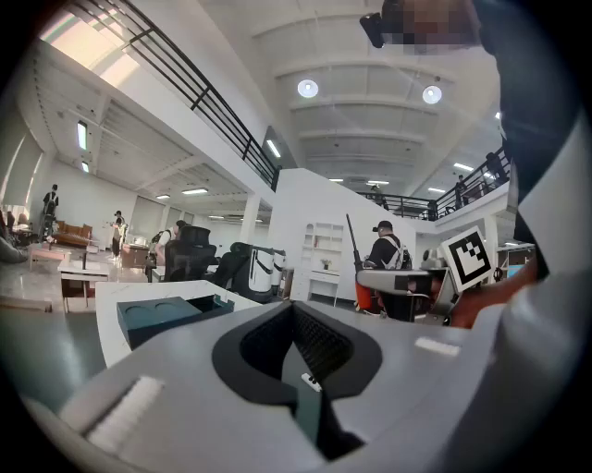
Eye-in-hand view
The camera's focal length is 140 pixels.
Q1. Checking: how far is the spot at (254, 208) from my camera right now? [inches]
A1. Depth: 134.8 inches.

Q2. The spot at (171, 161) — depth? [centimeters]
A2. About 239.0 centimeters.

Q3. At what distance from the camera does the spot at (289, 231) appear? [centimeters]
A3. 382.0 centimeters.

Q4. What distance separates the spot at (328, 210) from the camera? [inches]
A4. About 143.3 inches from the camera.

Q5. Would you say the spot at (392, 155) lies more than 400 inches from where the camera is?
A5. no

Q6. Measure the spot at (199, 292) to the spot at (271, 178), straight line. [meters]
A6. About 4.261 meters, straight-line.

